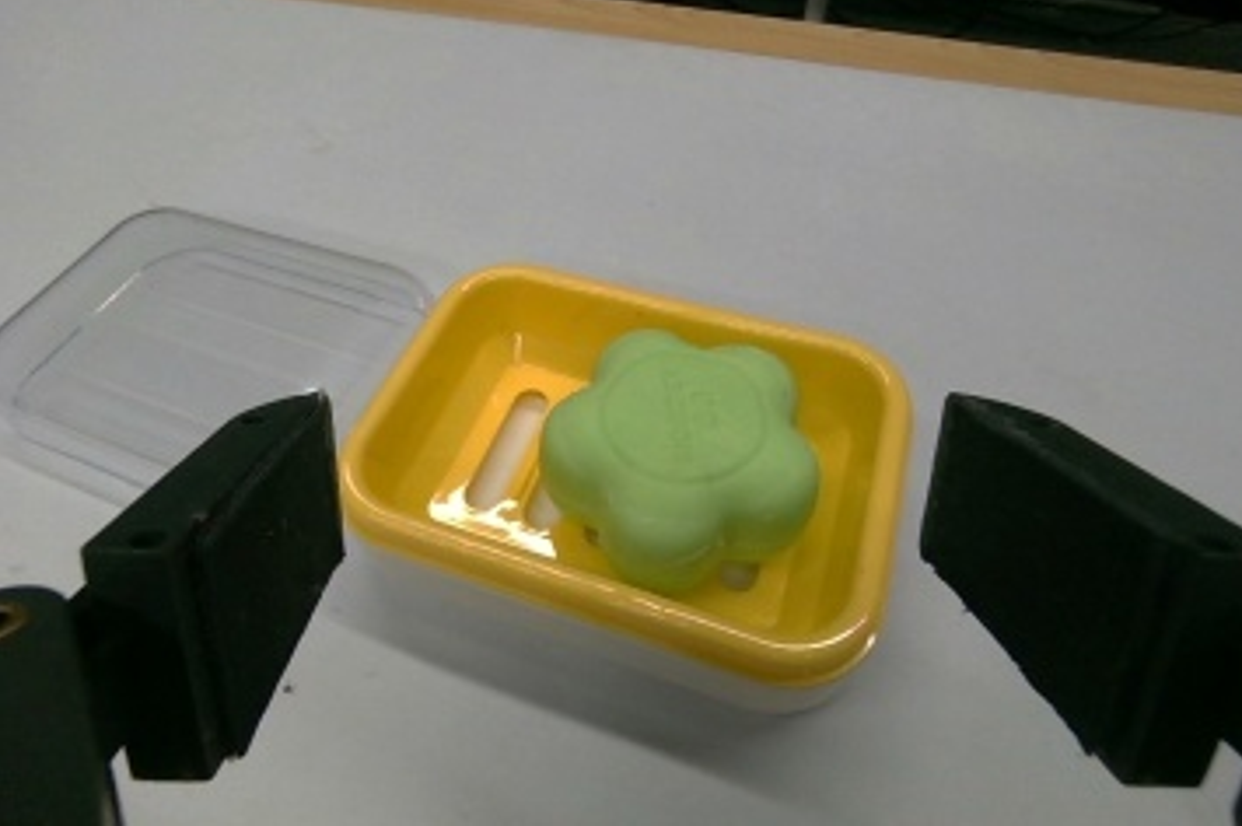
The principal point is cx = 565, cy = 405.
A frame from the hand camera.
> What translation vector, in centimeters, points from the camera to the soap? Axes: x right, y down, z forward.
(2.6, 1.2, 16.6)
